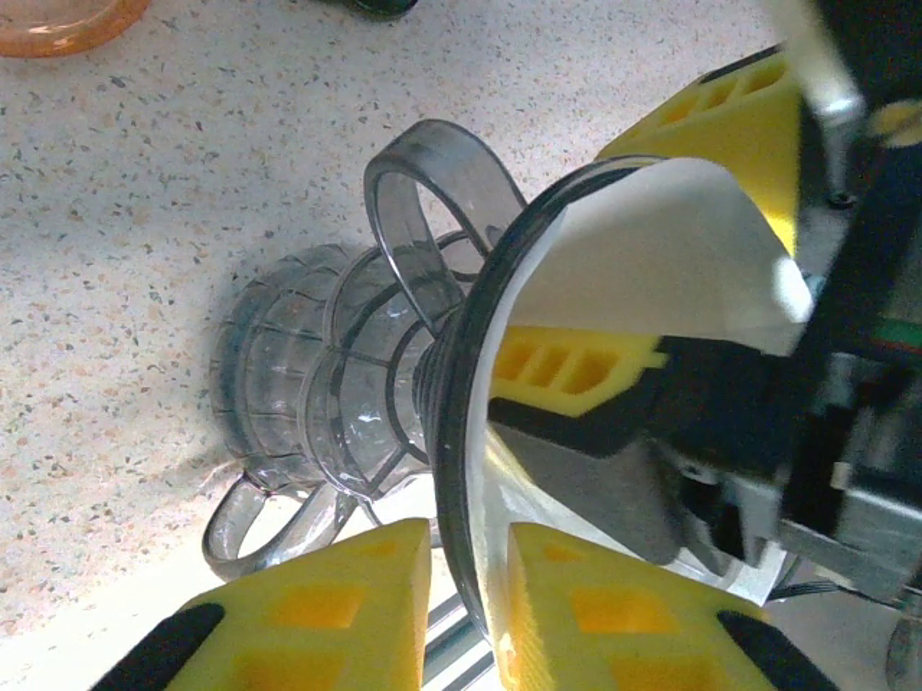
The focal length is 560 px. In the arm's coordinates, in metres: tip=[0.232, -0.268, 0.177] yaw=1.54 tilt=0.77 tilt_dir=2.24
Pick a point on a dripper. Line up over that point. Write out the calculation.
Dripper: pixel (332, 389)
Where the gripper would land: (468, 550)
Gap right in the picture ~ 0.005 m, ignoring height (the point only appears left of the landing spot because of the viewpoint)
Gap up in the picture ~ 0.021 m
Picture right, in the arm's axes = (cos(yaw), sin(yaw)) = (cos(1.54), sin(1.54)) = (0.031, 1.000)
Picture up, in the arm's axes = (-sin(yaw), cos(yaw)) = (-1.000, 0.031)
Move = gap right * picture right + gap up * picture up = 0.005 * (0.031, 1.000) + 0.021 * (-1.000, 0.031) = (-0.021, 0.006) m
Goal = tip + move = (0.232, -0.268) + (-0.021, 0.006) = (0.211, -0.262) m
Distance to move = sqrt((-0.021)**2 + 0.006**2) = 0.022 m
Lined up to begin with (within 0.02 m)? 0.022 >= 0.02, so no
